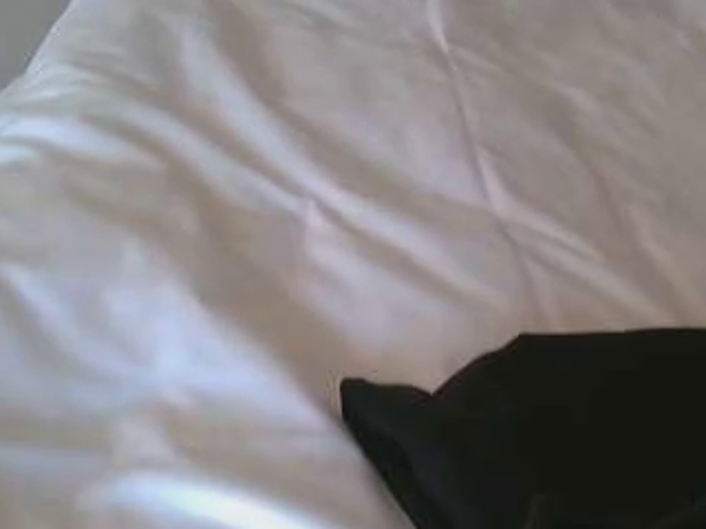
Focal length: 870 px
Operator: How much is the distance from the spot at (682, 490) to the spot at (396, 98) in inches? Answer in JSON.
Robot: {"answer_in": 15.6}
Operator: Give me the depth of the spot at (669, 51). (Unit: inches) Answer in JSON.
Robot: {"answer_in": 37.6}
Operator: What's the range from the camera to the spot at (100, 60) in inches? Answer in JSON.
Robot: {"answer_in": 25.0}
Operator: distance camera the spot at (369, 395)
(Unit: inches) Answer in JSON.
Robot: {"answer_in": 14.0}
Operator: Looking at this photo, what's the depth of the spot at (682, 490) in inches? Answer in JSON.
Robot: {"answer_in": 13.3}
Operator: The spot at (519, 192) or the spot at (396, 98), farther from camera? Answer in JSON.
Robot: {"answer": "spot at (396, 98)"}
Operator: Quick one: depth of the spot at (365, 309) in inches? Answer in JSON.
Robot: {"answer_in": 17.0}
